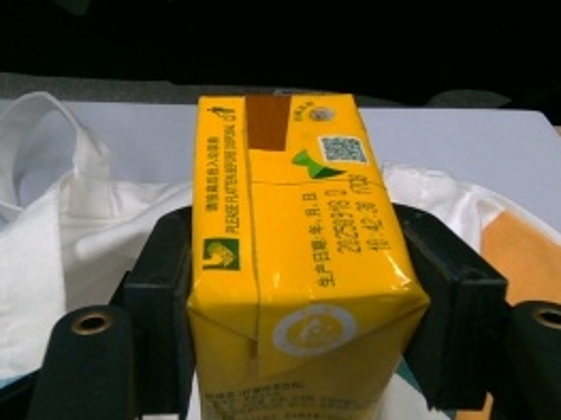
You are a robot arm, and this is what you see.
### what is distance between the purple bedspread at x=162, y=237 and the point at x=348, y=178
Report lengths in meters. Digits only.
No purple bedspread in view

### Which is nearer to us in this shot, the point at x=82, y=54 or the point at x=77, y=333?
point at x=77, y=333

